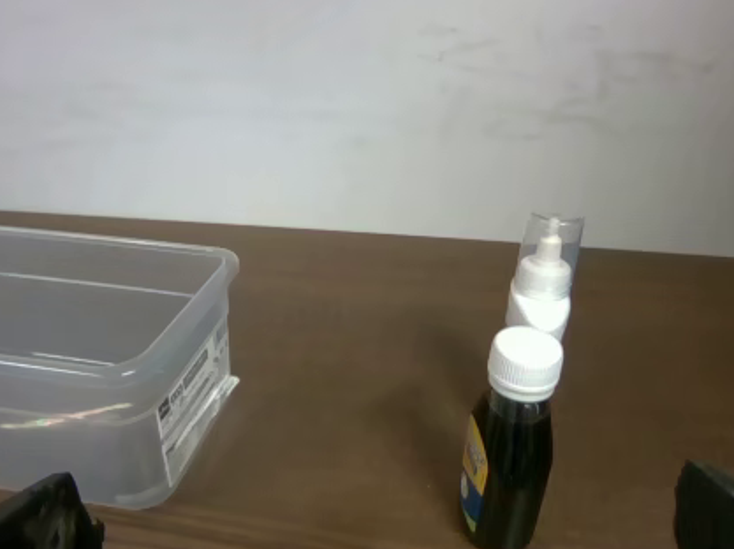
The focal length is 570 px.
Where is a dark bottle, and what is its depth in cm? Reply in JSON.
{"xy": [507, 454], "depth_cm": 25.1}
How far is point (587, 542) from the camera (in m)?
0.290
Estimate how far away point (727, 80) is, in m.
0.523
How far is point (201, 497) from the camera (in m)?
0.311
